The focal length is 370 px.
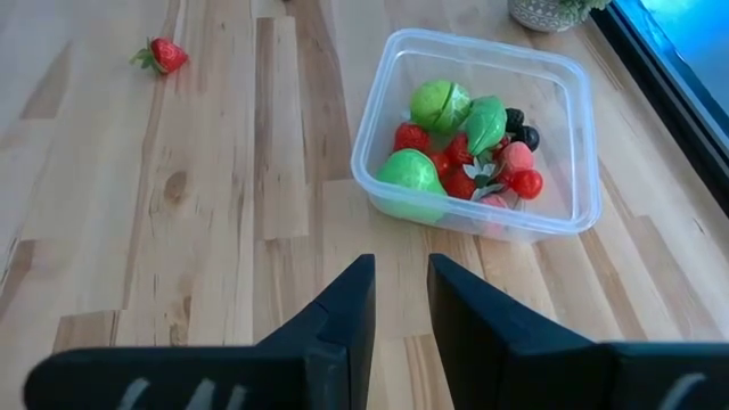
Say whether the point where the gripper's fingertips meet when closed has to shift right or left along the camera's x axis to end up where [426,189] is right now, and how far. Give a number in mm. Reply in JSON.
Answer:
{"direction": "right", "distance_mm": 32}

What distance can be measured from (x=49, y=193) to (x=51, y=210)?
0.017 metres

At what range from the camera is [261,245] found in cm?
28.4

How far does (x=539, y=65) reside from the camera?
329 mm

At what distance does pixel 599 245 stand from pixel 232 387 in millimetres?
336

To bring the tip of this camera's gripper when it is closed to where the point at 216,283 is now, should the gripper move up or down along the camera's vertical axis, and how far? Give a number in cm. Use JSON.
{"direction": "down", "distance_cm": 3.6}

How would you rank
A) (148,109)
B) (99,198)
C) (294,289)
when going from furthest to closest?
(148,109), (99,198), (294,289)

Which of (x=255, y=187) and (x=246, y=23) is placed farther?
(x=246, y=23)

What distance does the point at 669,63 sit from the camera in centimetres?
41.1

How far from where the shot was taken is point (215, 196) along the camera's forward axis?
30.0cm

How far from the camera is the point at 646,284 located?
291 millimetres

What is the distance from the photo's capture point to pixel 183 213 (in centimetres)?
29.1

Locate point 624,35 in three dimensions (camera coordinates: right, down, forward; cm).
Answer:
(30.6, -20.5, 43.9)

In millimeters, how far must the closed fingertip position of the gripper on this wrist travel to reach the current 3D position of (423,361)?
169

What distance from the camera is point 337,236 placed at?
29.2 centimetres

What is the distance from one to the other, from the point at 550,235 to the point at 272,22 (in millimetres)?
352

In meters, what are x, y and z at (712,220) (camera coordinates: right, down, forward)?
(0.302, 0.011, 0.323)

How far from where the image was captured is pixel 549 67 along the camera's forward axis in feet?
1.077

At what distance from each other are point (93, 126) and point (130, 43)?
0.356 feet

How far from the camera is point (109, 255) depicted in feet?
0.891

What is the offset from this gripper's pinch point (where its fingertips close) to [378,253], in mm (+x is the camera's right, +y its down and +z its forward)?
(-3, 17, 178)

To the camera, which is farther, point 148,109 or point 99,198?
point 148,109

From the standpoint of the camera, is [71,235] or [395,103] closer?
[71,235]

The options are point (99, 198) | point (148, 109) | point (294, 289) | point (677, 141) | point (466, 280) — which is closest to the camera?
point (466, 280)

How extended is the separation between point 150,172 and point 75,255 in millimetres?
82

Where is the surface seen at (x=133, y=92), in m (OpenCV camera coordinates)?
(-0.220, -0.107, 0.345)

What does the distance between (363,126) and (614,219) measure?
0.230 m
